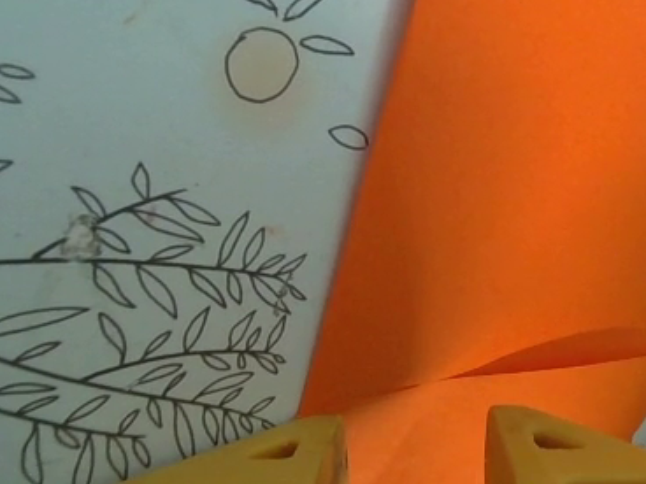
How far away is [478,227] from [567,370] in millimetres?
45

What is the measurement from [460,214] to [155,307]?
0.04 metres

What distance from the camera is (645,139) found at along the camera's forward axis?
118 millimetres

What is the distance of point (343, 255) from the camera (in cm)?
8.7

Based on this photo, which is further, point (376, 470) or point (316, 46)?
point (376, 470)

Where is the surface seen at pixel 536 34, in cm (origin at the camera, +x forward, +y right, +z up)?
(9.3, 3.0, 2.9)

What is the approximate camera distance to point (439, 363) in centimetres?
10.4

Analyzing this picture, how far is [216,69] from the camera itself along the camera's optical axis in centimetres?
6.9

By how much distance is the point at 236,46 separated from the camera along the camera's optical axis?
70 millimetres

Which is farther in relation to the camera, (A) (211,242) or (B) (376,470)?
(B) (376,470)

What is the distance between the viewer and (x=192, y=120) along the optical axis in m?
0.07

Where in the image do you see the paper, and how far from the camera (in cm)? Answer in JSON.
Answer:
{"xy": [583, 81], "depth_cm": 10.2}

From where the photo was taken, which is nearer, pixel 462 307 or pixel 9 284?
pixel 9 284

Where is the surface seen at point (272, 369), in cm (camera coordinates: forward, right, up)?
(8.7, -0.6, -1.5)

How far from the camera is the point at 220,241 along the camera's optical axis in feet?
0.25

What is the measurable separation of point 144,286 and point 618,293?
3.71 inches

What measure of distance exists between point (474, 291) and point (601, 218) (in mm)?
32

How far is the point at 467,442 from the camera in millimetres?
115
